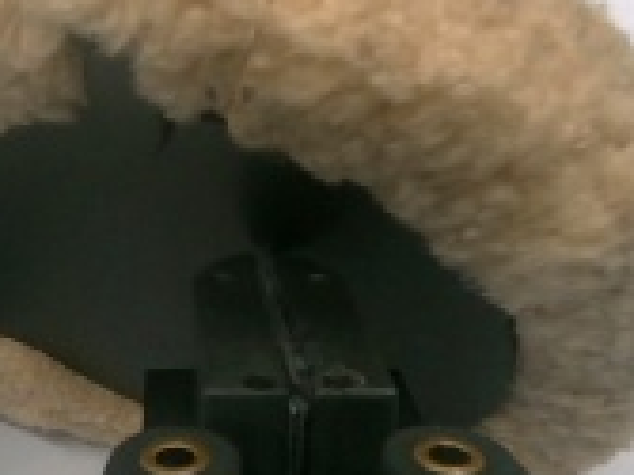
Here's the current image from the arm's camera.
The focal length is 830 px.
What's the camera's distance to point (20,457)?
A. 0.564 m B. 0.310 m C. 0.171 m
C.
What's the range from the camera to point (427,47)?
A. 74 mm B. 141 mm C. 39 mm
A.
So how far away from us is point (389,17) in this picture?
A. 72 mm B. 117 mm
A.
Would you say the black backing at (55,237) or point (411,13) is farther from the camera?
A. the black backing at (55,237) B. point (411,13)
A.
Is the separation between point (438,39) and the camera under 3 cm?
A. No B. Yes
A.
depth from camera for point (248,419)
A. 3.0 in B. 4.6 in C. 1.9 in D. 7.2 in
A.
